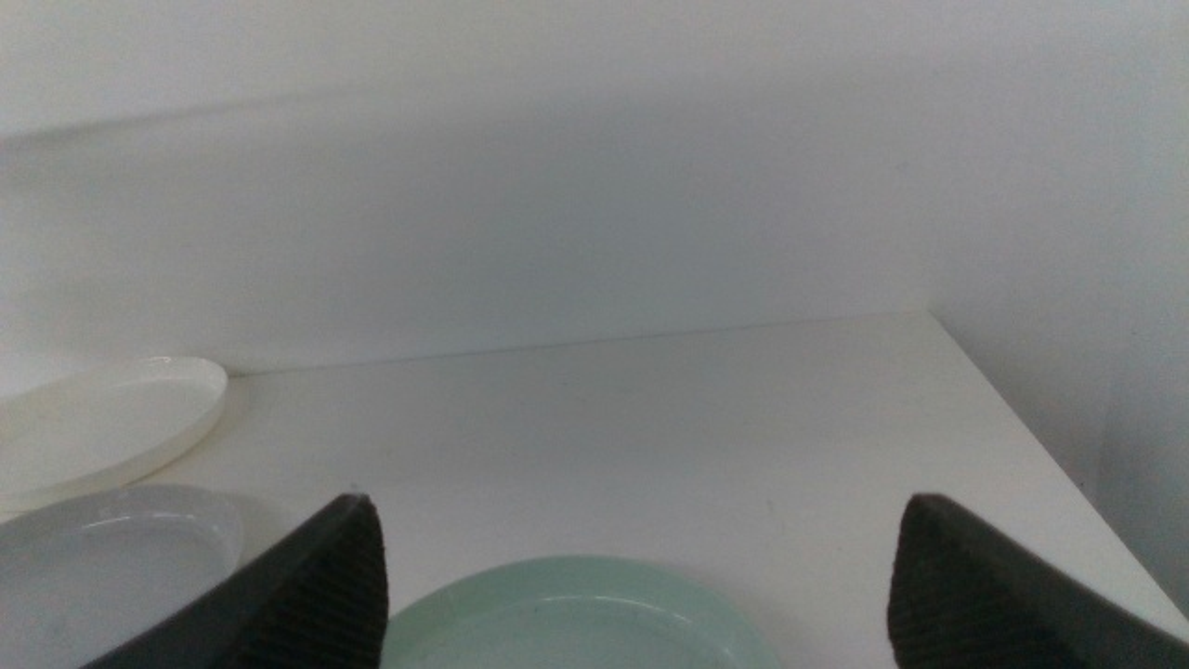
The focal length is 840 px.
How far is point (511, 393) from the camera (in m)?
0.603
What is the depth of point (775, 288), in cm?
64.1
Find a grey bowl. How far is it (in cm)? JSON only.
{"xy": [112, 556], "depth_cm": 46.7}
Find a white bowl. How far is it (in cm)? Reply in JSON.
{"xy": [103, 419], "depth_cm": 63.9}
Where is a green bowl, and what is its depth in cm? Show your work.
Position in the image: (578, 623)
Edges: (402, 612), (740, 612)
Apparent size = 740 - 402 = 338 px
Physical size ≈ 14.9 cm
Depth = focal length · physical size / apparent size = 840 · 14.9 / 338 = 37.0 cm
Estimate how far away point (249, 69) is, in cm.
58.4
